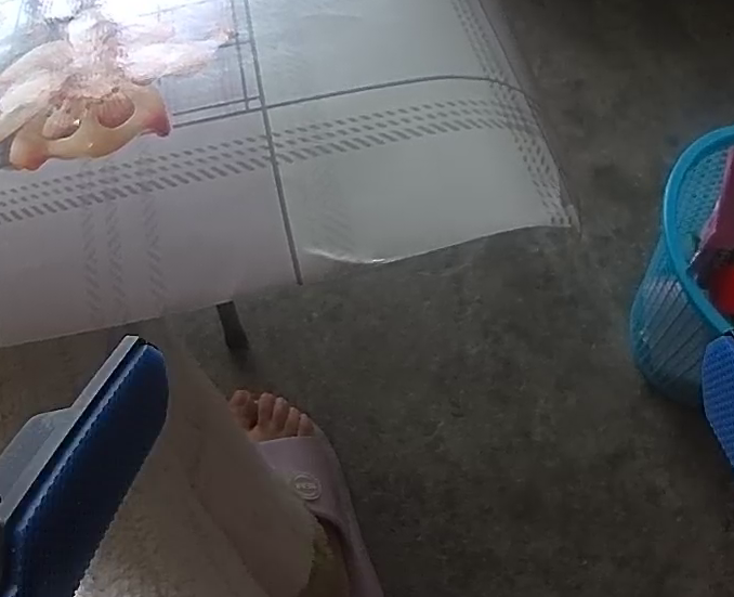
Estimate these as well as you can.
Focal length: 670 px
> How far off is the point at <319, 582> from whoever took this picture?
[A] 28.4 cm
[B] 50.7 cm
[B]
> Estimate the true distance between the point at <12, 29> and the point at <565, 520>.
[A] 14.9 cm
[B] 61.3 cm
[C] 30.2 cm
[B]
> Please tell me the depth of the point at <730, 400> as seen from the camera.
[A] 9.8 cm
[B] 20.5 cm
[A]
